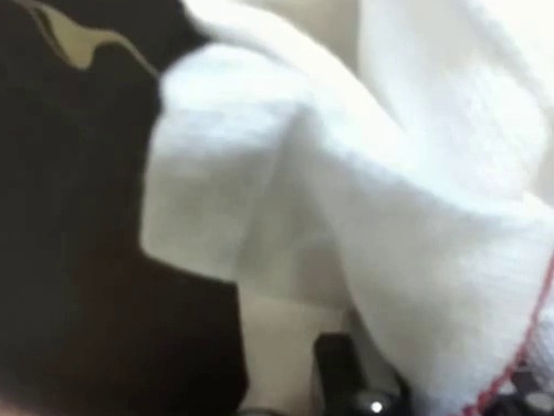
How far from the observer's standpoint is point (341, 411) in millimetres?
129

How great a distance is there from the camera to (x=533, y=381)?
14.1cm

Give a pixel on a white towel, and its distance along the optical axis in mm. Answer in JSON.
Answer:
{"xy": [422, 154], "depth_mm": 139}

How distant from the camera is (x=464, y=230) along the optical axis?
0.130 meters

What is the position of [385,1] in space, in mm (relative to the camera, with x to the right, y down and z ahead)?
(18, -35, 142)

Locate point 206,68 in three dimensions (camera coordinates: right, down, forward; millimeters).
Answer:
(-12, -24, 143)

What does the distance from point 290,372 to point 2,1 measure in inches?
3.65

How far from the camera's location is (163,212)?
0.493 ft

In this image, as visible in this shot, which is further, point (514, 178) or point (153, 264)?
point (153, 264)

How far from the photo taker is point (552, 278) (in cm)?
13.5

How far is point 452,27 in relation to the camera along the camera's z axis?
138 millimetres

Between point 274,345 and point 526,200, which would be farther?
point 274,345

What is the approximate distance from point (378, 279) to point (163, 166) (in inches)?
1.70

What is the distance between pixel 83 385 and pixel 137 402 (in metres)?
0.014

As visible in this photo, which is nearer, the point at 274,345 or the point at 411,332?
the point at 411,332

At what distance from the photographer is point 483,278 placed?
13.0 centimetres

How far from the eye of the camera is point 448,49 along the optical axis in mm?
139

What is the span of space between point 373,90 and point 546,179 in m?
0.034
